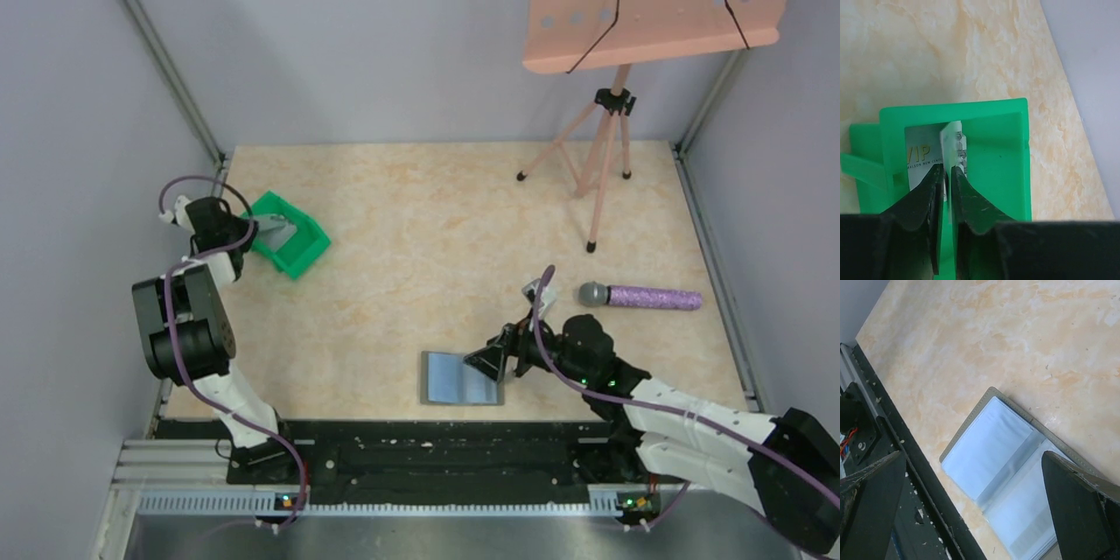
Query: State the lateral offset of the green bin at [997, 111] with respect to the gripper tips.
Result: Right: 3.6 centimetres
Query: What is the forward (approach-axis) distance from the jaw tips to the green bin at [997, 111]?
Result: 4.3 centimetres
